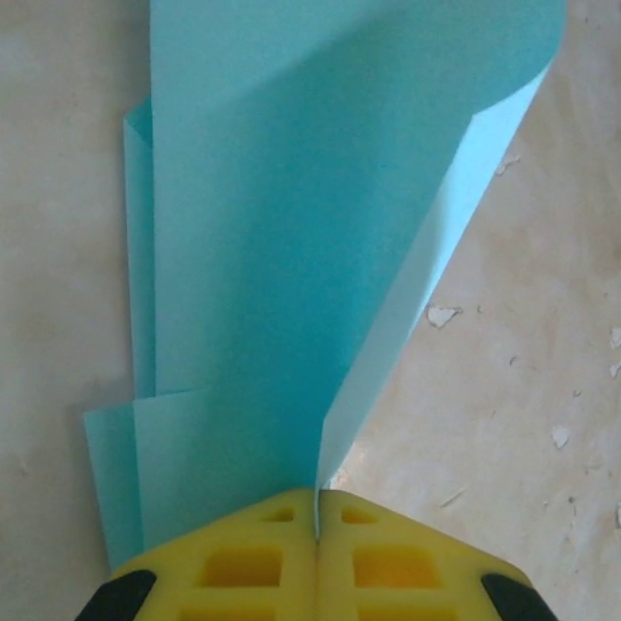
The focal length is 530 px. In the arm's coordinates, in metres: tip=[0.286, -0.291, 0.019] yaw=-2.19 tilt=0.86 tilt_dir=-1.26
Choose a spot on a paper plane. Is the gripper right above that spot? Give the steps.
Paper plane: at (284, 241)
Where the gripper would land: (301, 514)
Offset right in the image: about -0.007 m
Offset up in the image: about 0.051 m
Image right, in the arm's axes = (cos(yaw), sin(yaw)) = (cos(-2.19), sin(-2.19)) = (-0.580, -0.814)
Image up, in the arm's axes = (-sin(yaw), cos(yaw)) = (0.814, -0.580)
Move = offset right * image right + offset up * image up = -0.007 * (-0.580, -0.814) + 0.051 * (0.814, -0.580) = (0.046, -0.024) m
Goal = tip + move = (0.286, -0.291) + (0.046, -0.024) = (0.332, -0.315) m
Distance to move = sqrt(0.046^2 + (-0.024)^2) = 0.052 m
Lined up (within 0.02 m)? 0.052 >= 0.02, so no
